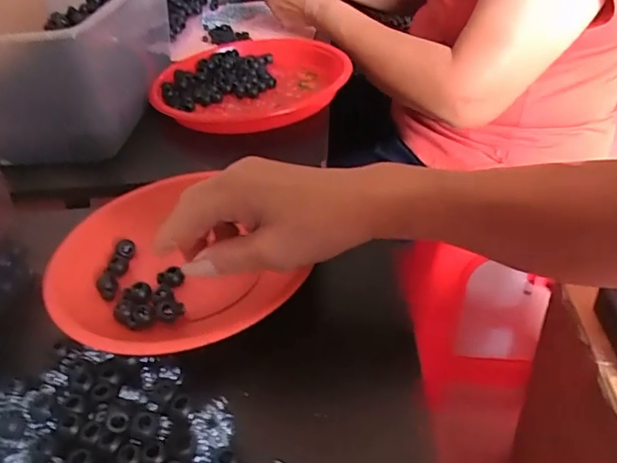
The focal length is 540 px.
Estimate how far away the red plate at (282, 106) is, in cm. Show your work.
Opposite edges: (148, 97), (353, 70)
Physical span ≈ 26.0 cm
Span in the image = √((353 − 148)² + (97 − 70)²) = 207 px
Distance from the camera = focal length × physical span / span in the image = 540 × 26.0 / 207 = 67.8 cm
